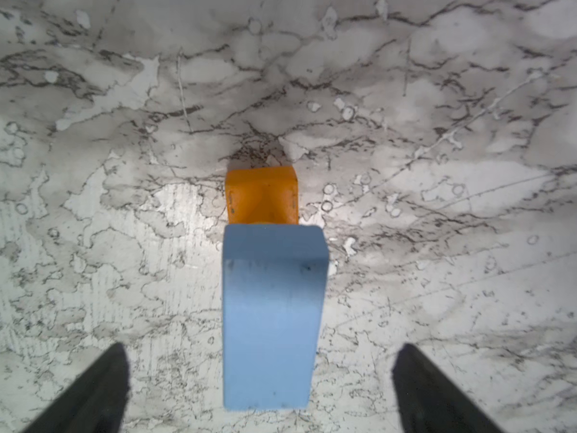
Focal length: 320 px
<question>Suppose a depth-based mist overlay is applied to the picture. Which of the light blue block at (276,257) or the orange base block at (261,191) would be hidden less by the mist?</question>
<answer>the light blue block</answer>
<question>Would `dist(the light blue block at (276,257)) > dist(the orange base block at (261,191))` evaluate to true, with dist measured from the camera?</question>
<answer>no</answer>
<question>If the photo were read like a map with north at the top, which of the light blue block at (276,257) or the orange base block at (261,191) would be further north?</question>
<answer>the orange base block</answer>
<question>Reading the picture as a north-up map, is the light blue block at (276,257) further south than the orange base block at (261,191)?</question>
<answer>yes</answer>
